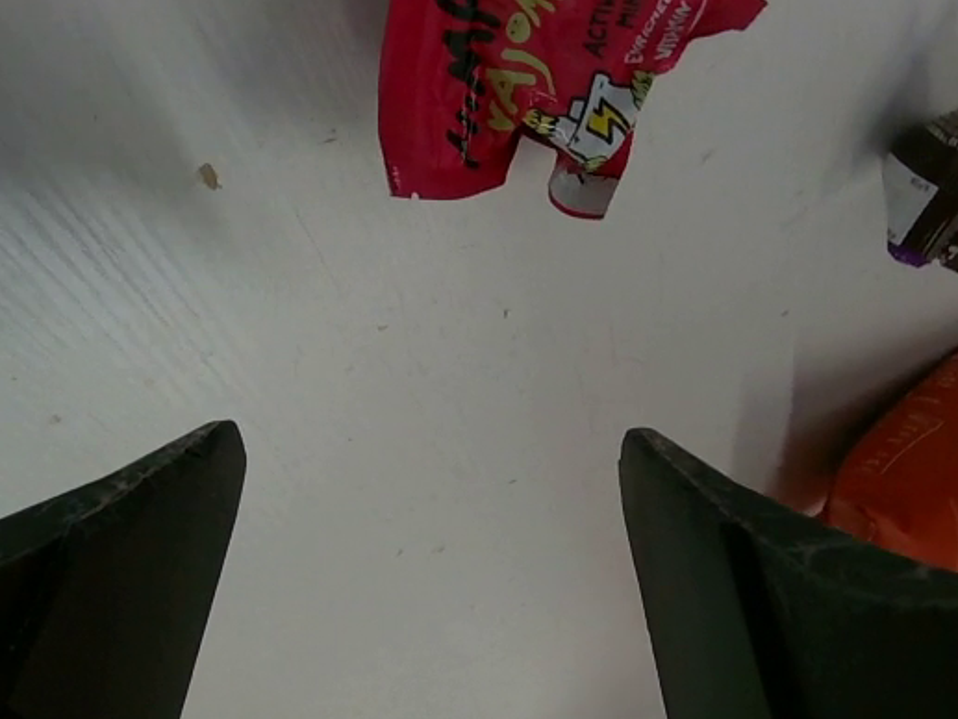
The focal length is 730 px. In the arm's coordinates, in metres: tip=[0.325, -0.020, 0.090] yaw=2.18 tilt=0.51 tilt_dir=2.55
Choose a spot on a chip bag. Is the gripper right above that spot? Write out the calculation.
Chip bag: pixel (538, 15)
Spot straight below the gripper: (313, 265)
Gap right in the picture ≈ 0.055 m
Gap up in the picture ≈ 0.062 m
Picture right, in the arm's axes = (cos(yaw), sin(yaw)) = (cos(2.18), sin(2.18)) = (-0.572, 0.820)
Picture up, in the arm's axes = (-sin(yaw), cos(yaw)) = (-0.820, -0.572)
Move = gap right · picture right + gap up · picture up = 0.055 · (-0.572, 0.820) + 0.062 · (-0.820, -0.572) = (-0.082, 0.010) m
Target = tip + move = (0.325, -0.020) + (-0.082, 0.010) = (0.243, -0.010) m
Distance to move = √((-0.082)² + 0.010²) = 0.083 m
Lined up (within 0.02 m)? 0.083 ≥ 0.02, so no
